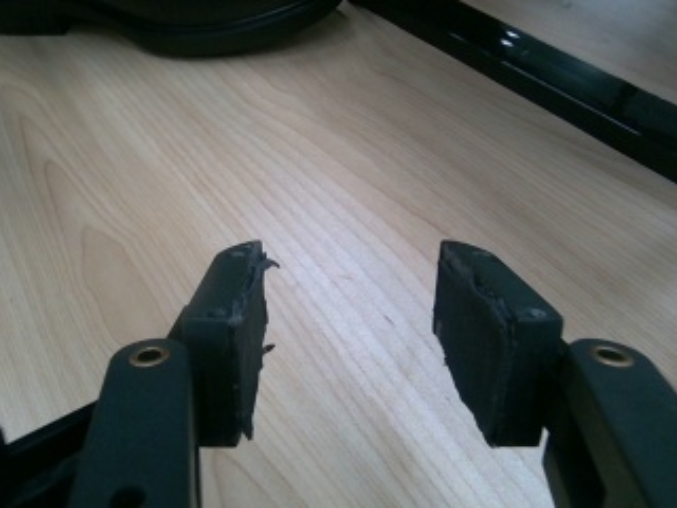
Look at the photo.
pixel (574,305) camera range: 18 cm
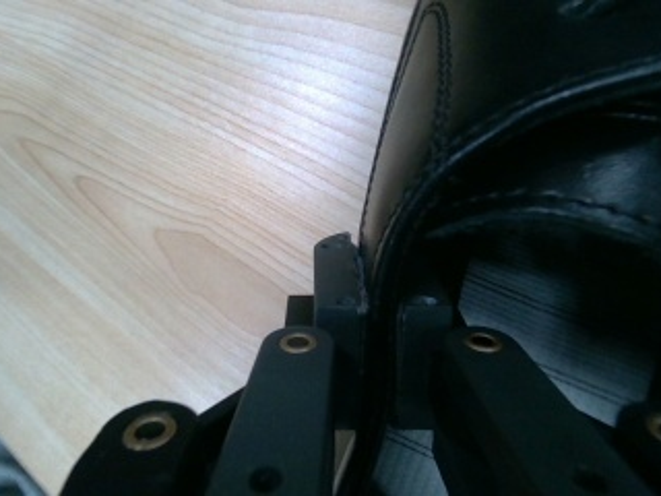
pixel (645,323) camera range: 12 cm
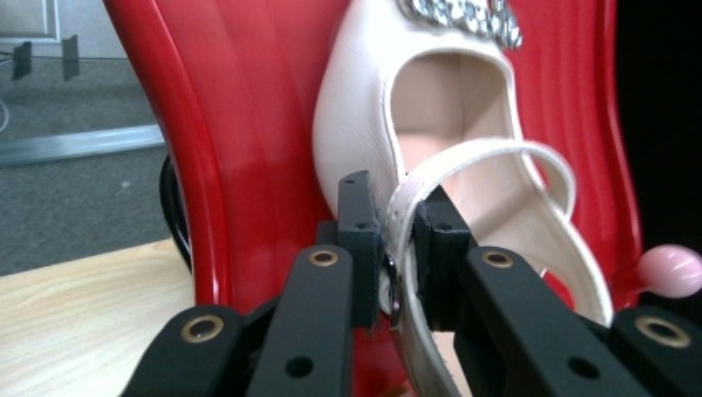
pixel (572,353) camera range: 5 cm
